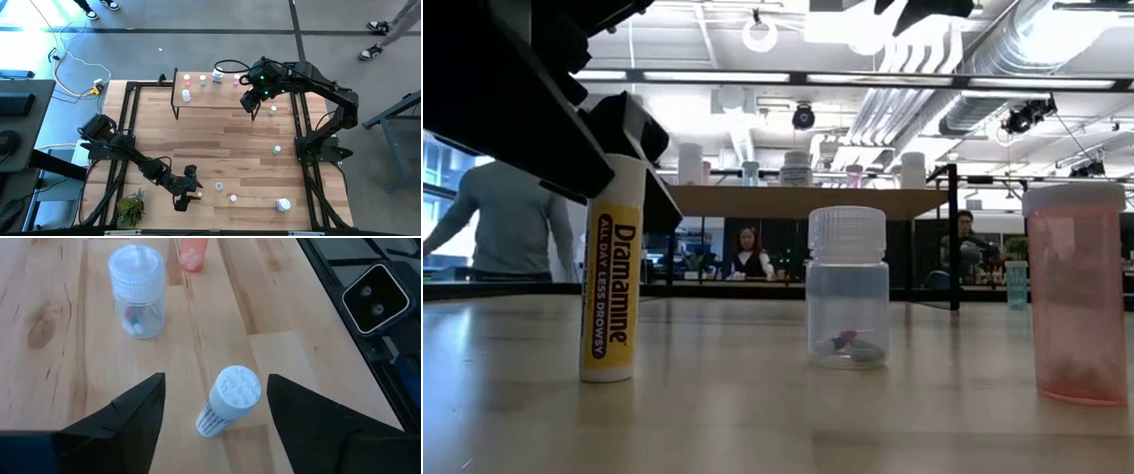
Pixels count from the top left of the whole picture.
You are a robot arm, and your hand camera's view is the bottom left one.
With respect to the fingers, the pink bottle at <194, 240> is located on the left.
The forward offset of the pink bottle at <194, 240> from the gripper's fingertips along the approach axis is 11.3 cm.
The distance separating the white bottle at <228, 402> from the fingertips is 2.0 cm.
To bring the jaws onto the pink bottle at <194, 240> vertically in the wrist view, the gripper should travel 6.9 cm up.
